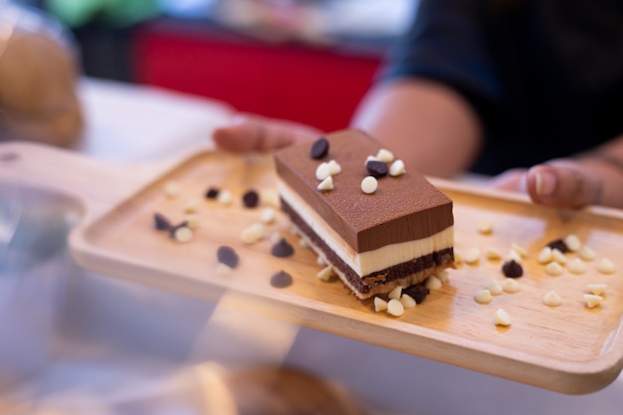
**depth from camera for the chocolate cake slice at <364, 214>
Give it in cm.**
42.9cm

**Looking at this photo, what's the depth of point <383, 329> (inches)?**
16.3in

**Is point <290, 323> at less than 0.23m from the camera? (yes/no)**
no

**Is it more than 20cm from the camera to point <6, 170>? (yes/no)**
yes

